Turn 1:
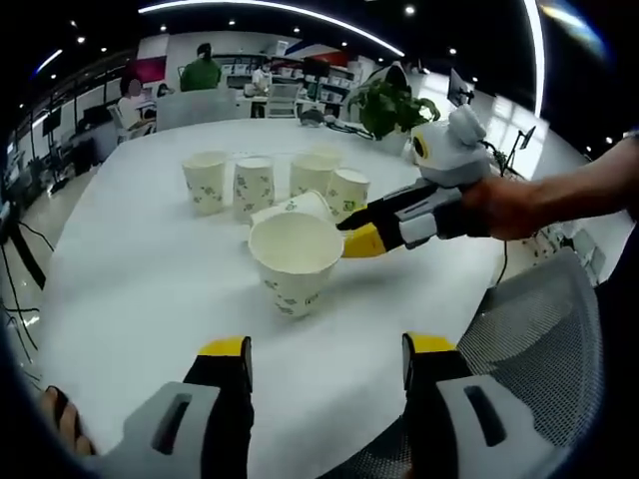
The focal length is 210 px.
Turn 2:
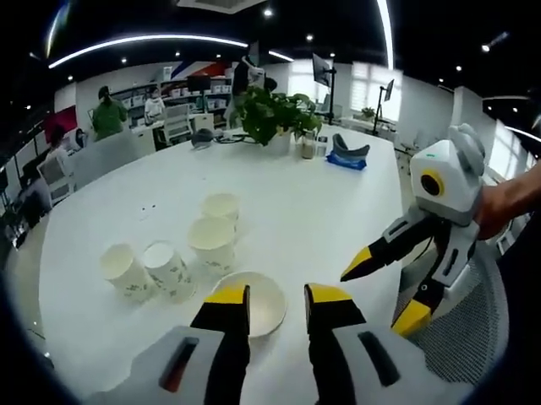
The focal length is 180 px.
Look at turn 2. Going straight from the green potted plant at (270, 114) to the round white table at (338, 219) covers 18.6 in.
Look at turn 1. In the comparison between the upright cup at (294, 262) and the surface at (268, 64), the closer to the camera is the upright cup at (294, 262).
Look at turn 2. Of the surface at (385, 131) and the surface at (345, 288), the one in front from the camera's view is the surface at (345, 288).
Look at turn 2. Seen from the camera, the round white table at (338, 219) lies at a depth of 16.5 in.
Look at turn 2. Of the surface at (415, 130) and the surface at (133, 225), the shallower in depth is the surface at (133, 225).
